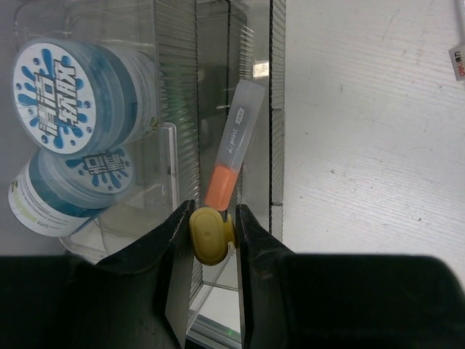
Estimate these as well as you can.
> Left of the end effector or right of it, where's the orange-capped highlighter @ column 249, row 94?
right
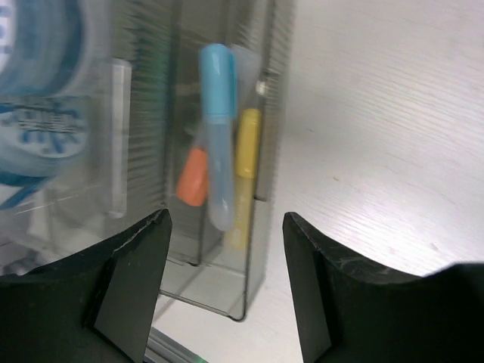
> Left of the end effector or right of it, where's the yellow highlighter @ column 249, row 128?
right
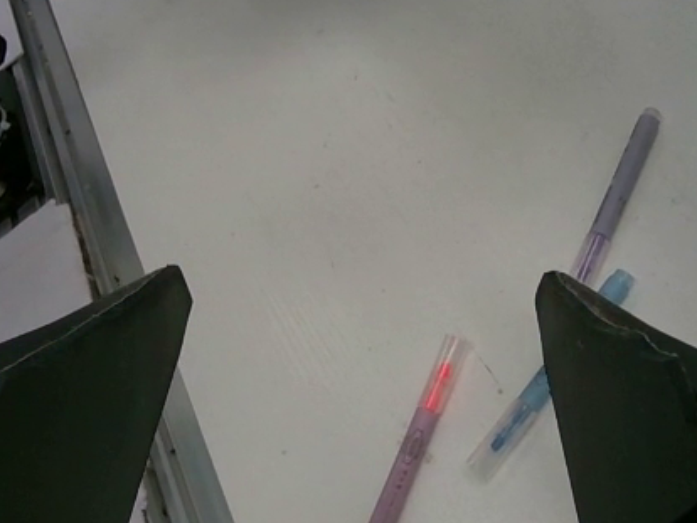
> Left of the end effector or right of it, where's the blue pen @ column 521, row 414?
right
